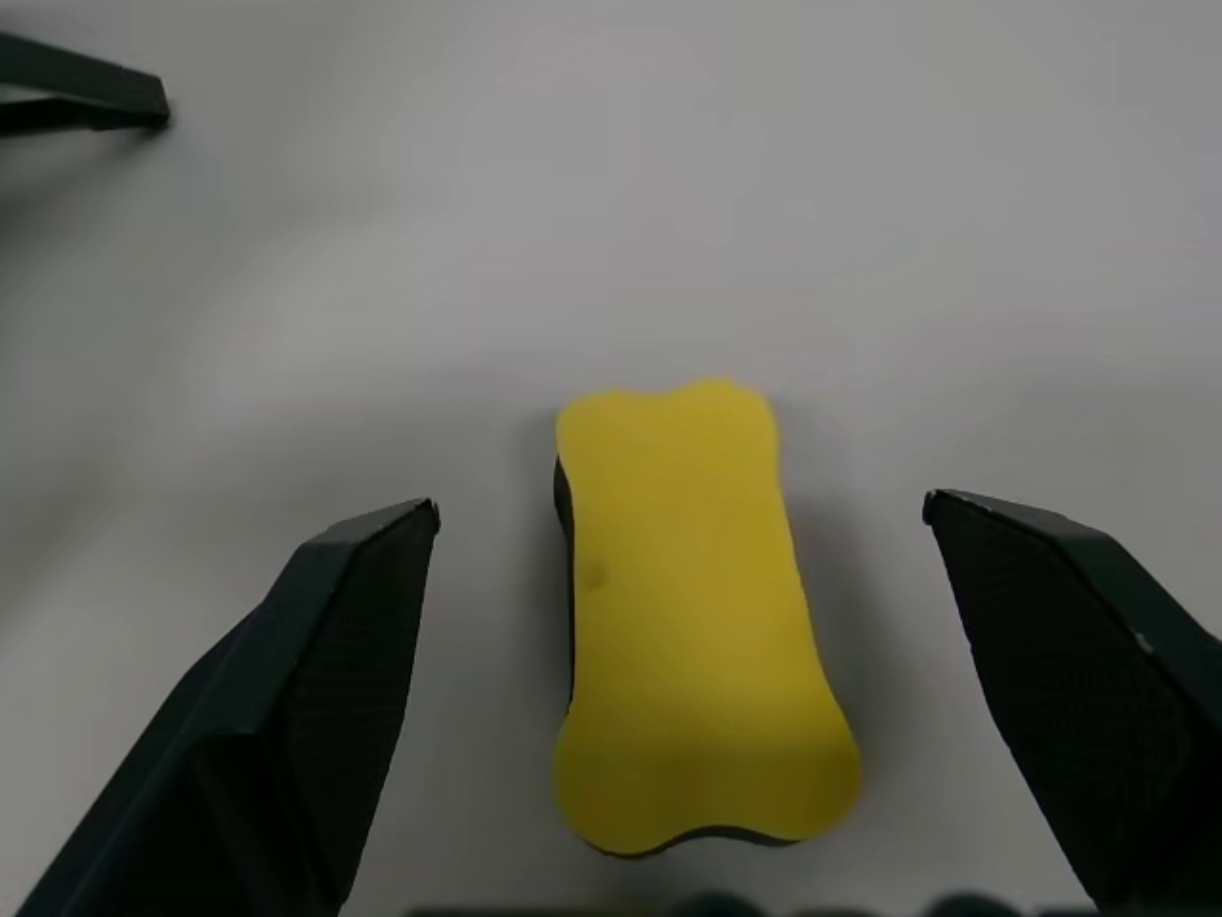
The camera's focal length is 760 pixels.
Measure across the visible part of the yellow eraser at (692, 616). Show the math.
True size ≈ 6.3 cm
Edge pixels: (671, 391), (712, 831)
Size in the image = sqrt((712 - 671)^2 + (831 - 391)^2) = 442 px
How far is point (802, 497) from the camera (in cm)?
12.4
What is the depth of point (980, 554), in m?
0.089
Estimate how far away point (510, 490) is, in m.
0.126
